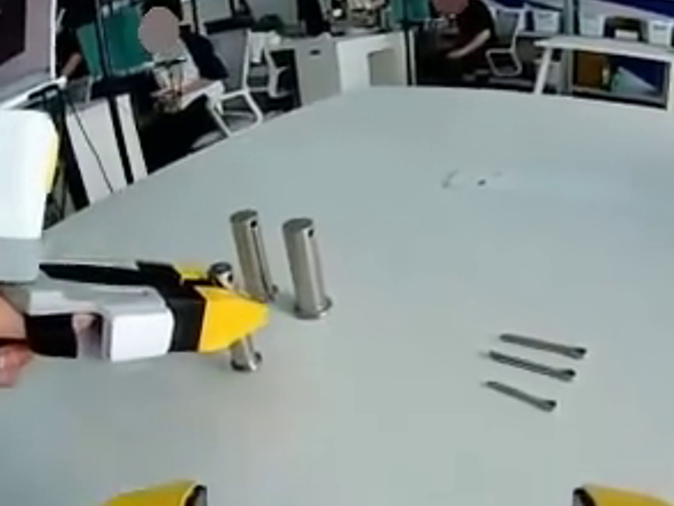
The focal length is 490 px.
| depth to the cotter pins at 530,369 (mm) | 252 |
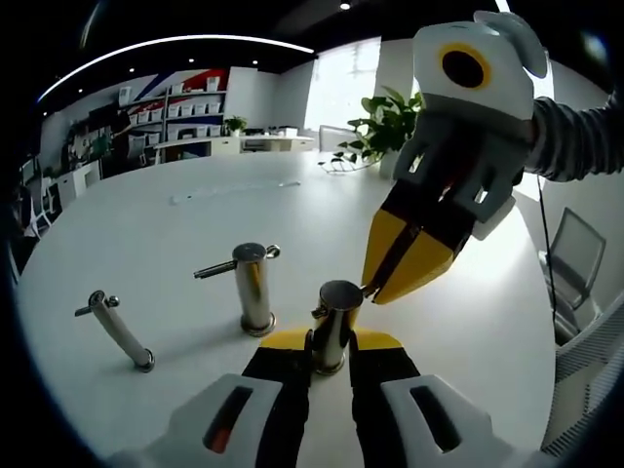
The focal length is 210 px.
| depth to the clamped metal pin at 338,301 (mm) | 89 |
